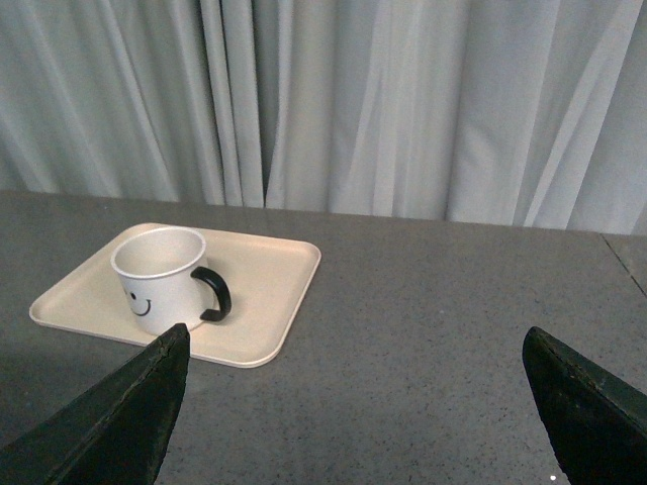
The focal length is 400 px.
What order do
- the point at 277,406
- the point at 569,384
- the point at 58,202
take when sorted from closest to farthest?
the point at 569,384 → the point at 277,406 → the point at 58,202

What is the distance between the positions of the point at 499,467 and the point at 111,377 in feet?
1.08

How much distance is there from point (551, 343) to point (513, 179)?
1.778ft

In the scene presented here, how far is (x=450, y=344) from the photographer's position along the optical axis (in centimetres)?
42.5

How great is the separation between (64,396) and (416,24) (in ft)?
1.85

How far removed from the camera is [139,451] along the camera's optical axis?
77mm

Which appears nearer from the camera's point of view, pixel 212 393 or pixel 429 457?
pixel 429 457

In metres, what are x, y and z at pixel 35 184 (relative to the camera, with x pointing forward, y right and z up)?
(0.774, -0.559, 0.122)

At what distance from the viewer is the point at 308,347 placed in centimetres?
42.5

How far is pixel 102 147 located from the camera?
0.71m

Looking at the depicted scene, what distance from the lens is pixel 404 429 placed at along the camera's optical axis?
1.121 ft

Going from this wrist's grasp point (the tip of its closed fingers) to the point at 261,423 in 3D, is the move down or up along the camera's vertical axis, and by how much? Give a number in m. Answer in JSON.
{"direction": "down", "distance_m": 0.131}

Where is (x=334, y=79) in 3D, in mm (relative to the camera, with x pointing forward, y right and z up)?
(557, 14, 233)

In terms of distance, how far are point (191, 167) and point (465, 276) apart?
48.5 centimetres

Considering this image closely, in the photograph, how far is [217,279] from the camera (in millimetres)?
414

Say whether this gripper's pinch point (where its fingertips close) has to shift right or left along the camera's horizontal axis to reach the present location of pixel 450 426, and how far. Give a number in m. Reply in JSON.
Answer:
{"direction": "right", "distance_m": 0.100}

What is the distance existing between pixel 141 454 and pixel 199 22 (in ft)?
1.99

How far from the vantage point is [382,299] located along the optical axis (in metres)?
0.49

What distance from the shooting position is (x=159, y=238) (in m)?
0.46

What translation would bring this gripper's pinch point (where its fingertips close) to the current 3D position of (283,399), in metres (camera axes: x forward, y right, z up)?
(0.269, -0.045, -0.118)

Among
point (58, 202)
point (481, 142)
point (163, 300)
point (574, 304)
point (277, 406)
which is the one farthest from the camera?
point (58, 202)

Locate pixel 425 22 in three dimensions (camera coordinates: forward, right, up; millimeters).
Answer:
(502, 127, 283)

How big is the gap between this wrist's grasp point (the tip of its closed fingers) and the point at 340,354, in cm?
32.8

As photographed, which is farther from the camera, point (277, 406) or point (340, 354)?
point (340, 354)

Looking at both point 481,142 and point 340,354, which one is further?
point 481,142

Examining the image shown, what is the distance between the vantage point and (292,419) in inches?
13.85

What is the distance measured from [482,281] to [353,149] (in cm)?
25.7
